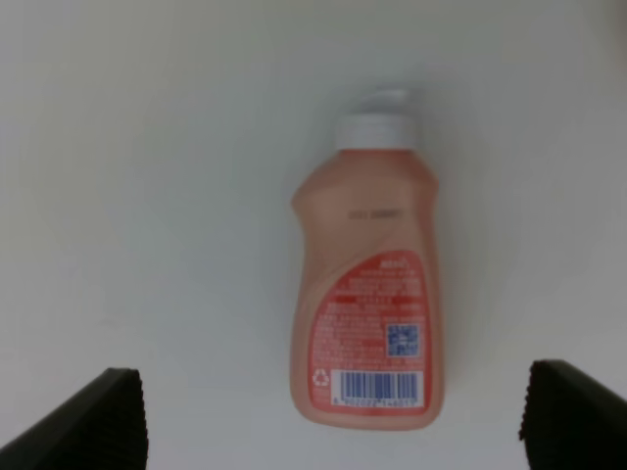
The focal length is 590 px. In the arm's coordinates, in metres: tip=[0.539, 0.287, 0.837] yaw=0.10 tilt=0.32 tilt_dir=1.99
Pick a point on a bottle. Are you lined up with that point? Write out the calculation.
Bottle: at (368, 361)
Going straight down, the gripper lands at: (351, 299)
Offset right in the picture ≈ 0.007 m
Offset up in the picture ≈ -0.022 m
Picture right, in the arm's axes = (cos(yaw), sin(yaw)) = (cos(0.10), sin(0.10)) = (0.995, 0.100)
Picture up, in the arm's axes = (-sin(yaw), cos(yaw)) = (-0.100, 0.995)
Move = offset right × picture right + offset up × picture up = 0.007 × (0.995, 0.100) + (-0.022) × (-0.100, 0.995) = (0.009, -0.021) m
New position = tip + move = (0.539, 0.287) + (0.009, -0.021) = (0.548, 0.266) m
Length of the move = √(0.009² + (-0.021)²) = 0.023 m
Lined up (within 0.02 m)? 0.023 ≥ 0.02, so no
